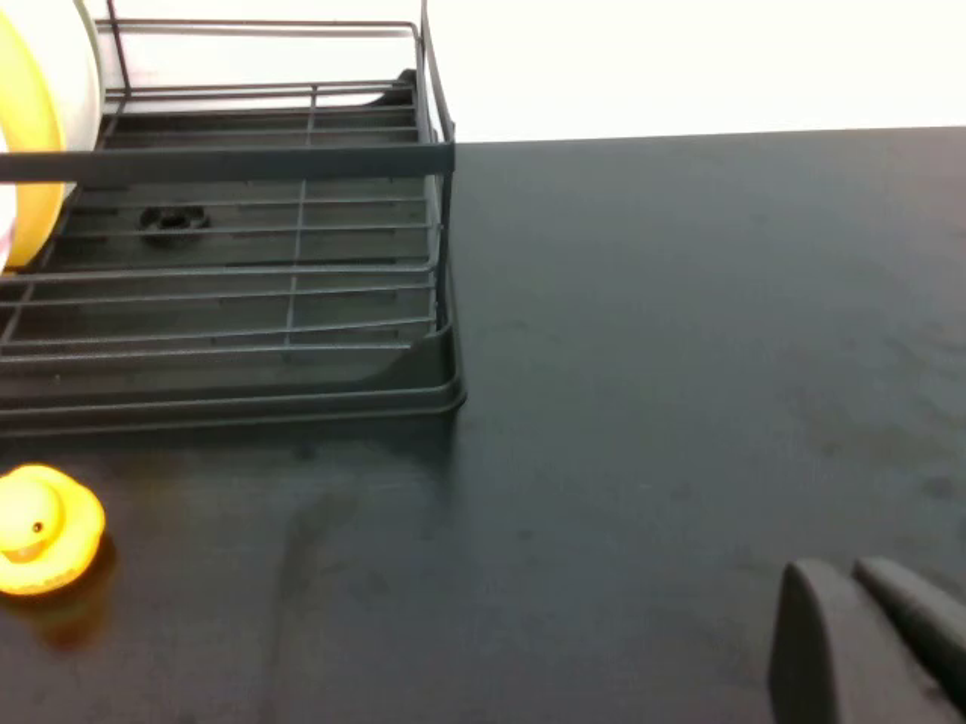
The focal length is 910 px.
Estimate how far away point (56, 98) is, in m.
0.413
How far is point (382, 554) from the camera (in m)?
0.370
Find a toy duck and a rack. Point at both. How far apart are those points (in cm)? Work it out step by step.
Toy duck: at (52, 519), depth ≈ 33.9 cm
Rack: at (243, 264), depth ≈ 50.7 cm
Difference across the image ≈ 11.9 cm
Depth difference = 50.7 - 33.9 = 16.8 cm
Total distance = √(difference across the image² + depth difference²) = √(11.9² + 16.8²) = 20.6 cm
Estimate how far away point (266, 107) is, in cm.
65.0
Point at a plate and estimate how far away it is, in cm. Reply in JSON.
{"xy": [27, 116], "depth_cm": 40.3}
